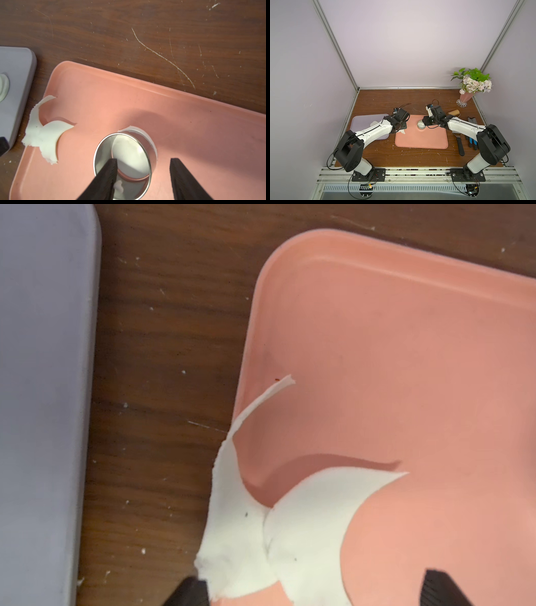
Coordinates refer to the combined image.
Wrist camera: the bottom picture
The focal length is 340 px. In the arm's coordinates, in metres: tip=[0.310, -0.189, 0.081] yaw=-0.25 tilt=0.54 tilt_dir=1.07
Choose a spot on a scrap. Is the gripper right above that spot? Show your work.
Scrap: pixel (284, 534)
Spot straight below the gripper: (278, 511)
Offset right in the picture ≈ 0.003 m
Offset up in the picture ≈ -0.008 m
Picture right, in the arm's axes = (cos(yaw), sin(yaw)) = (cos(-0.25), sin(-0.25)) = (0.969, -0.247)
Picture up, in the arm's axes = (-sin(yaw), cos(yaw)) = (0.247, 0.969)
Move = offset right · picture right + offset up · picture up = 0.003 · (0.969, -0.247) + (-0.008) · (0.247, 0.969) = (0.001, -0.008) m
Target = tip + move = (0.310, -0.189) + (0.001, -0.008) = (0.311, -0.197) m
Distance to move = √(0.001² + (-0.008)²) = 0.008 m
Lined up (within 0.02 m)? 0.008 < 0.02, so yes
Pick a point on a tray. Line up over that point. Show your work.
Tray: pixel (443, 376)
Spot straight below the gripper: (278, 511)
Offset right in the picture ≈ 0.086 m
Offset up in the picture ≈ 0.058 m
Picture right, in the arm's axes = (cos(yaw), sin(yaw)) = (cos(-0.25), sin(-0.25)) = (0.969, -0.247)
Picture up, in the arm's axes = (-sin(yaw), cos(yaw)) = (0.247, 0.969)
Move = offset right · picture right + offset up · picture up = 0.086 · (0.969, -0.247) + 0.058 · (0.247, 0.969) = (0.098, 0.035) m
Target = tip + move = (0.310, -0.189) + (0.098, 0.035) = (0.408, -0.154) m
Distance to move = √(0.098² + 0.035²) = 0.104 m
Lined up already (within 0.02 m)? 0.104 ≥ 0.02, so no
